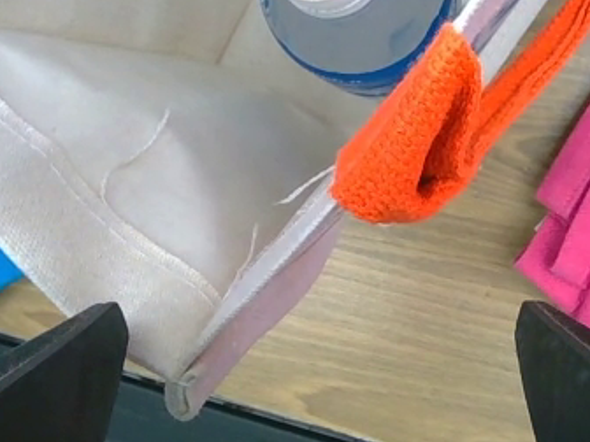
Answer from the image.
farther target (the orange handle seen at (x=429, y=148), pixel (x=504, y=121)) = pixel (x=504, y=121)
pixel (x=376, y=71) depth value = 8.6 inches
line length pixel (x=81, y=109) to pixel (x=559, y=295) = 9.8 inches
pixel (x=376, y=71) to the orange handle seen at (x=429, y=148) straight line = 3.6 inches
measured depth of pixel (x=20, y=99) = 7.3 inches
